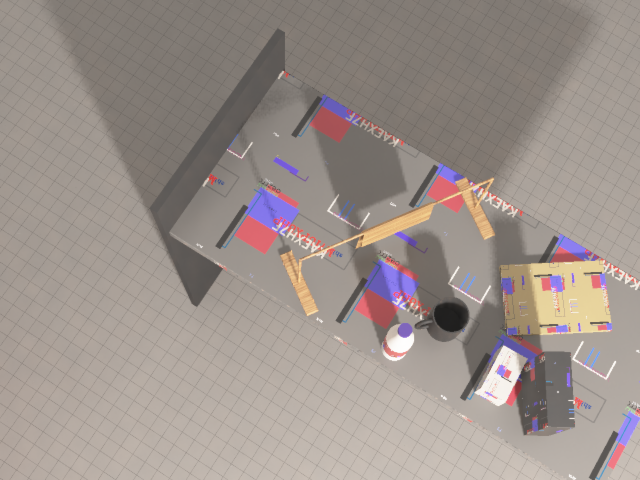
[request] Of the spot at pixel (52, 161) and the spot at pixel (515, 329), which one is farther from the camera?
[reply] spot at pixel (52, 161)
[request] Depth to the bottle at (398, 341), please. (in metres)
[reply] 2.16
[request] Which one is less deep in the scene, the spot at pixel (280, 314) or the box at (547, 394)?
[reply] box at (547, 394)
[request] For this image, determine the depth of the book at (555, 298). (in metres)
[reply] 2.36
